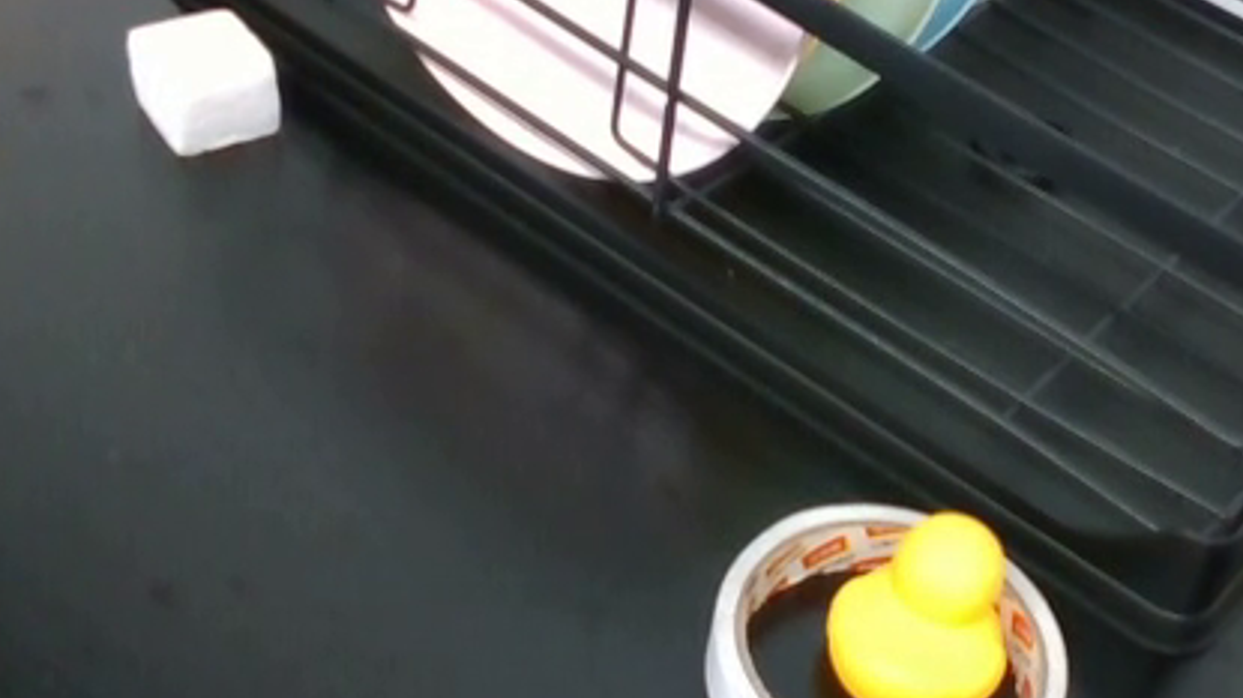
Prompt: To get the white cube @ column 202, row 67 centred in the shot as soon as possible, should the camera turn left or right?
A) right
B) left
Response: B)

Prompt: Which half of the photo could be discarded by mistake without losing the part of the rack @ column 1193, row 220, right or left?
A) right
B) left
Response: B)

Prompt: Which way should the camera pan to push the rack @ column 1193, row 220 further from the centre of the view, right or left?
A) left
B) right
Response: A)

